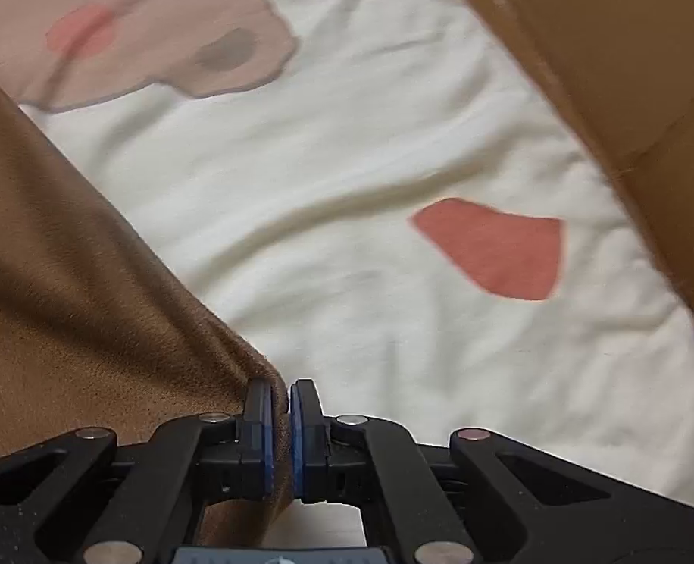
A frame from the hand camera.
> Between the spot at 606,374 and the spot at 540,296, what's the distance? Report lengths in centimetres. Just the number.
5.1
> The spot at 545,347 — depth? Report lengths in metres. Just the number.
0.250
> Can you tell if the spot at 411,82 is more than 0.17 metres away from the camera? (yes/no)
yes
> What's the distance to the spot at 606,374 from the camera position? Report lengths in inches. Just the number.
10.0
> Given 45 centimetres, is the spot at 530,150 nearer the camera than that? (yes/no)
yes
